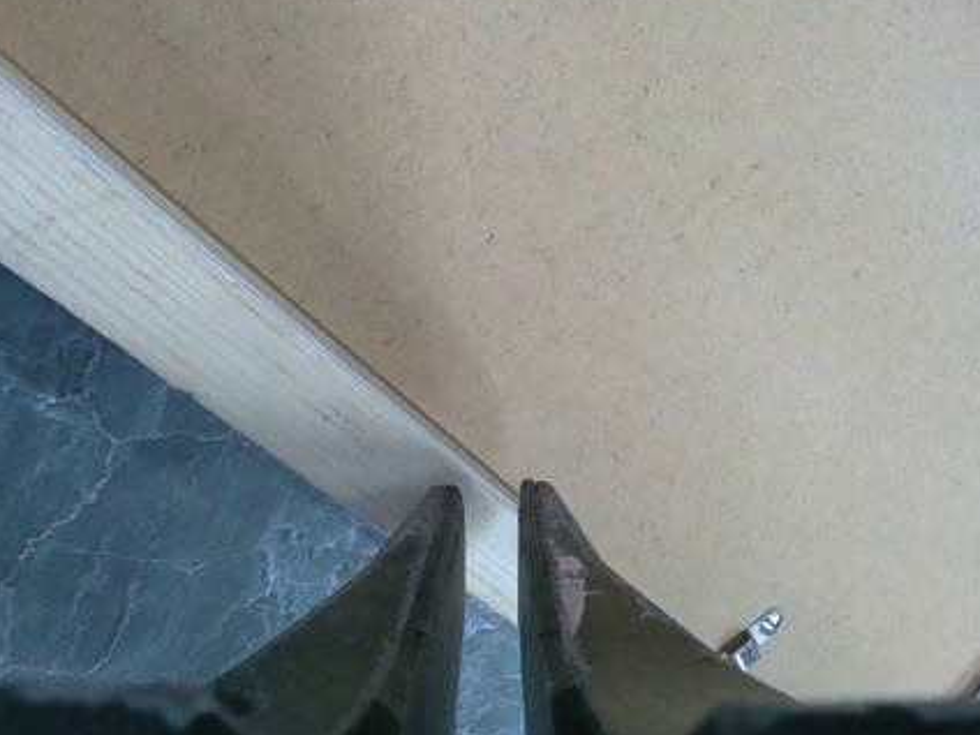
In the photo, does the small metal clip at pixel (770, 622) appear to the left of the hand? True or false? Answer: false
Looking down the gripper's axis, how far ahead of the tips is the small metal clip at pixel (770, 622)? Measure in m. Answer: about 0.017 m
